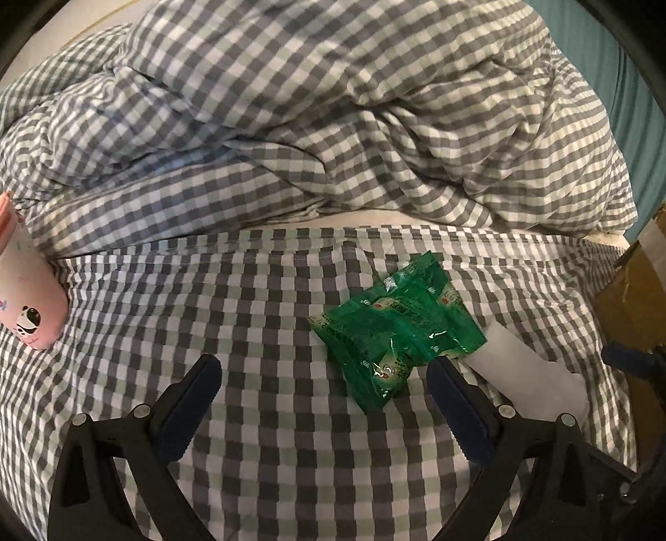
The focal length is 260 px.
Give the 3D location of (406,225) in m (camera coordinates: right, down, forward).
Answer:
(0.073, -0.052, 0.211)

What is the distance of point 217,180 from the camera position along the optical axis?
0.569 ft

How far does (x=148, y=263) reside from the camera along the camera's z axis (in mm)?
176

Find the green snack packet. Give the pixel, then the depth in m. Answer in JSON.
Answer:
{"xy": [396, 328], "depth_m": 0.124}

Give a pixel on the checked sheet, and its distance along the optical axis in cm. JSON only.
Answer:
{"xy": [258, 299], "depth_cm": 16.1}

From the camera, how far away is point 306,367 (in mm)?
135

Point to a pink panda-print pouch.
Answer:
(30, 308)

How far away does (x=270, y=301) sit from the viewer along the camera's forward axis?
6.32 inches

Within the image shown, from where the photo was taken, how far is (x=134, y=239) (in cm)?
17.6

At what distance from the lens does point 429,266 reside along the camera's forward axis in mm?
145

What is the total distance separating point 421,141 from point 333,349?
0.183m

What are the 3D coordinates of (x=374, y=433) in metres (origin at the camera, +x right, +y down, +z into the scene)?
(0.026, 0.075, 0.113)

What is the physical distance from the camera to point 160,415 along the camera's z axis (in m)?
0.062

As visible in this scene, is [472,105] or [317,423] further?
[472,105]

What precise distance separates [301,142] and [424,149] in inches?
4.13

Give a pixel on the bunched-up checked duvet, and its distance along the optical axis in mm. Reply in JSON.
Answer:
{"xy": [333, 124], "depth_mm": 173}

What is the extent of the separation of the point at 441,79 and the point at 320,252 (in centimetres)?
17.1

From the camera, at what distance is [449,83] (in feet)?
0.439

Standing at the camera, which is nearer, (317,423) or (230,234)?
(317,423)

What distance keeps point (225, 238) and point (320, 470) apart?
6.83 inches

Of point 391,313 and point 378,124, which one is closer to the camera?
point 391,313
